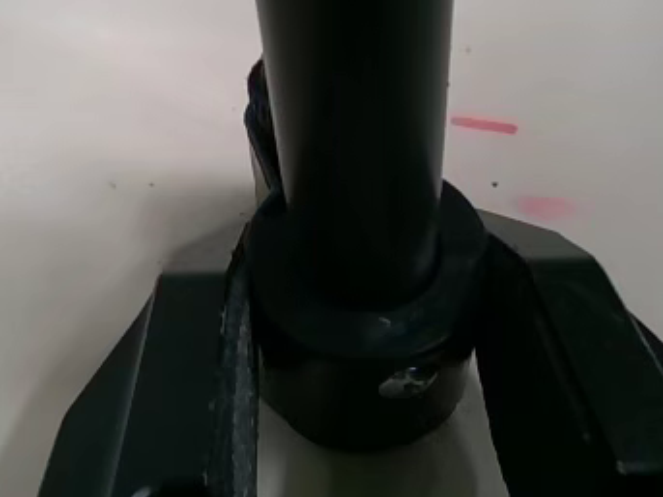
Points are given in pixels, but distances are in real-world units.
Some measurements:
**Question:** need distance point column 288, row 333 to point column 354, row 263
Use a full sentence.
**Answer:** Point column 288, row 333 and point column 354, row 263 sit about 1.0 centimeters from each other.

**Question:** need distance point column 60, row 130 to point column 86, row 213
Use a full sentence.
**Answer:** Point column 60, row 130 and point column 86, row 213 sit about 1.9 centimeters from each other.

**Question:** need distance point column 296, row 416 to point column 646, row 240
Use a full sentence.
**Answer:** Point column 296, row 416 and point column 646, row 240 sit about 6.1 centimeters from each other.

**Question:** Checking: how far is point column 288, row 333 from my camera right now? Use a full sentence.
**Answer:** The depth of point column 288, row 333 is 7.8 centimeters.

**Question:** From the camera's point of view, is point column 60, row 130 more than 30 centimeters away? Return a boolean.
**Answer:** false

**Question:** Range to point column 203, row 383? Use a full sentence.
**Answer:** Seen from the camera, point column 203, row 383 lies at a depth of 6.4 centimeters.

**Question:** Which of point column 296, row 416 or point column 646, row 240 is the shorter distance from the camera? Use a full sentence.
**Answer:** Measured from the camera, the closer of point column 296, row 416 and point column 646, row 240 is point column 296, row 416.

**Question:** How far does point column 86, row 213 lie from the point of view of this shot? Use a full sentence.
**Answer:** Point column 86, row 213 has a depth from the camera of 11.5 centimeters.

